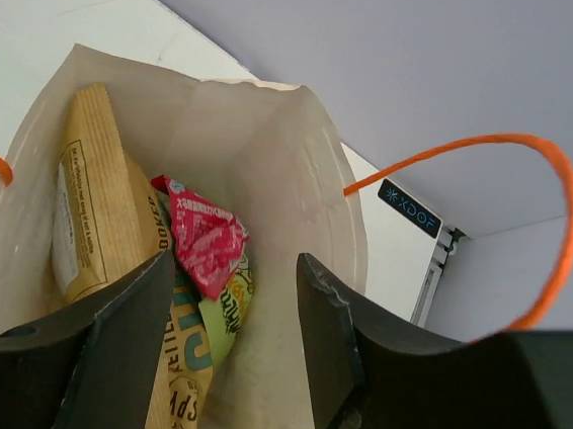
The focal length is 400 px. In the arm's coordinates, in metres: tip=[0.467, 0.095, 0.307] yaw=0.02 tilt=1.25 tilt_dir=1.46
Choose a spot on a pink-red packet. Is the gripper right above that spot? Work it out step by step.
Pink-red packet: pixel (209, 234)
Where the gripper would land: (183, 295)
Gap right in the image: about 0.017 m
Gap up in the image: about 0.043 m
Image right, in the arm's axes = (cos(yaw), sin(yaw)) = (cos(0.02), sin(0.02)) = (1.000, 0.020)
Image up, in the arm's axes = (-sin(yaw), cos(yaw)) = (-0.020, 1.000)
Move = gap right * image right + gap up * image up = 0.017 * (1.000, 0.020) + 0.043 * (-0.020, 1.000) = (0.016, 0.043) m
New position = tip + move = (0.467, 0.095) + (0.016, 0.043) = (0.483, 0.138) m
Length of the move = sqrt(0.016^2 + 0.043^2) = 0.046 m
Lined up (within 0.02 m)? 0.046 >= 0.02, so no
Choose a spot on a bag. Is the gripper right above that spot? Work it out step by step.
Bag: pixel (254, 146)
Where the gripper would land: (183, 295)
Gap right in the image: about 0.038 m
Gap up in the image: about 0.098 m
Image right, in the arm's axes = (cos(yaw), sin(yaw)) = (cos(0.02), sin(0.02)) = (1.000, 0.020)
Image up, in the arm's axes = (-sin(yaw), cos(yaw)) = (-0.020, 1.000)
Move = gap right * image right + gap up * image up = 0.038 * (1.000, 0.020) + 0.098 * (-0.020, 1.000) = (0.036, 0.099) m
New position = tip + move = (0.467, 0.095) + (0.036, 0.099) = (0.503, 0.194) m
Length of the move = sqrt(0.036^2 + 0.099^2) = 0.105 m
Lined up (within 0.02 m)? 0.105 >= 0.02, so no
